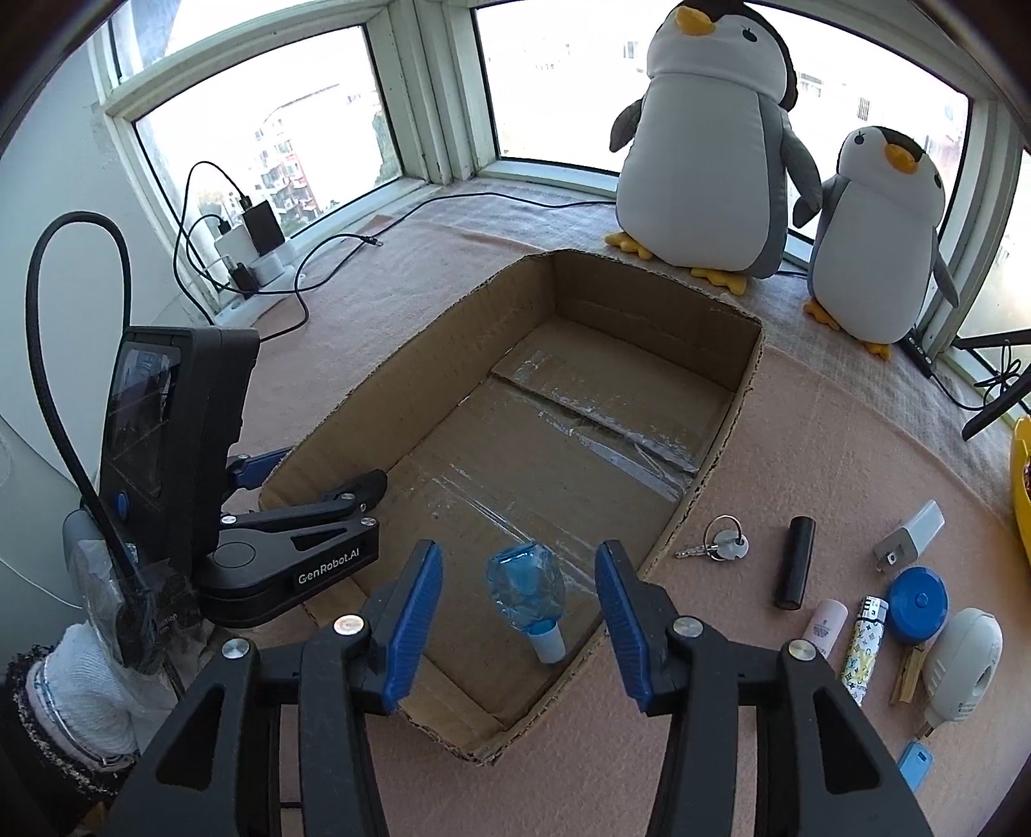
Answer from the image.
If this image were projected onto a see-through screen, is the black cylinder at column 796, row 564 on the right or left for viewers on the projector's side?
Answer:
right
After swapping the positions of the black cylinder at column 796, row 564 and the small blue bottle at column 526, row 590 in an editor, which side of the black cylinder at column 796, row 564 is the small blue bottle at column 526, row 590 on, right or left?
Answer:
right
